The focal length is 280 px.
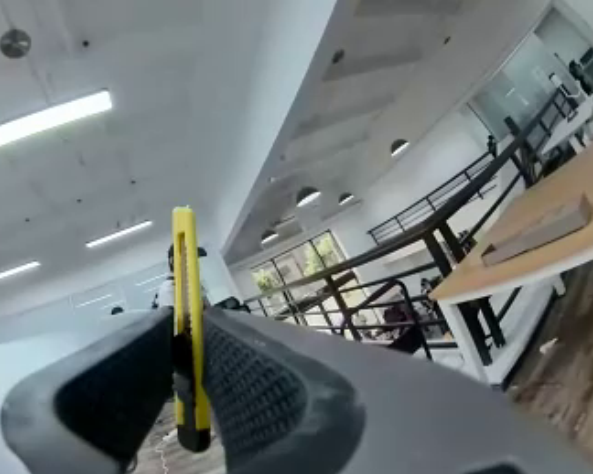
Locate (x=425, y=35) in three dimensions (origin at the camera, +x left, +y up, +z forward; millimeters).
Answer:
(-3052, 3932, 5068)

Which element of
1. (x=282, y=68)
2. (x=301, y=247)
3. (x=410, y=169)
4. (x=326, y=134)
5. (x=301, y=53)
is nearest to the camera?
(x=301, y=53)

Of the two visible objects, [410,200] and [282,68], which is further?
[410,200]

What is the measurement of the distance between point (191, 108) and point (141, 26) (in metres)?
1.583

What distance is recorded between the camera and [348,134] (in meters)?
7.315

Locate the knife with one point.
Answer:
(183,313)

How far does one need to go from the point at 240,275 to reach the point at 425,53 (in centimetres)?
778.3

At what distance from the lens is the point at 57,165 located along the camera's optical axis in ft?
9.043

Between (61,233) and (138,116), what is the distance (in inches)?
139.48

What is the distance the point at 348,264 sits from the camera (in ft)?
8.117

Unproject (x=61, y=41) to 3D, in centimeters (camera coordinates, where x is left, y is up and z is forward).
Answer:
(194.6, 168.0, 140.4)

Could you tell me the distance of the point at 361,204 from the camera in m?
10.886

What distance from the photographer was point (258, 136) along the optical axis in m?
2.562

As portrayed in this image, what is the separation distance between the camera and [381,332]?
9.554 meters

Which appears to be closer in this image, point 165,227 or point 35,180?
point 35,180

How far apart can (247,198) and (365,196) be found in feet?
26.005

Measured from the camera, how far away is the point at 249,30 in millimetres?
1838

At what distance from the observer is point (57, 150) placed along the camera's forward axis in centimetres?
252.8
